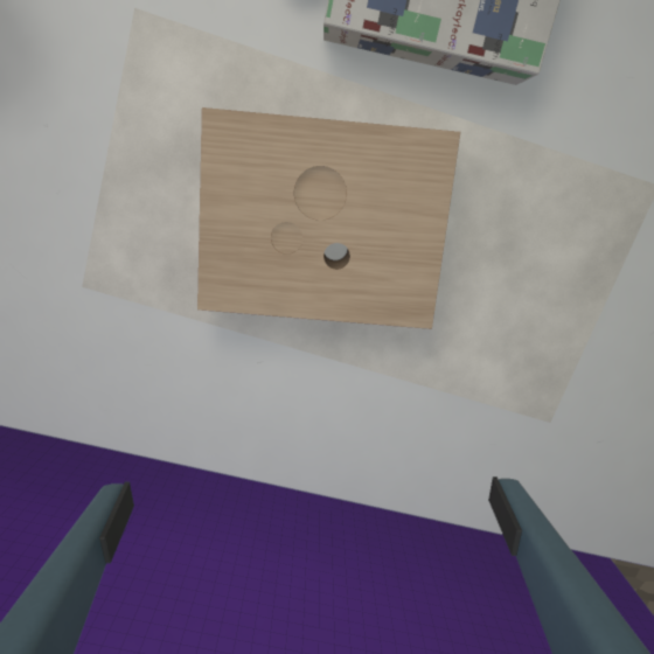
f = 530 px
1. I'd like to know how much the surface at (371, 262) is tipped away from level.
0°
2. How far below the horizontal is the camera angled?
74°
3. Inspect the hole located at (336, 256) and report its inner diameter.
0.020 meters
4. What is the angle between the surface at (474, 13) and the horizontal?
0°
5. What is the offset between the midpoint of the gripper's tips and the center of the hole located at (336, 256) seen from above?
0.016 meters
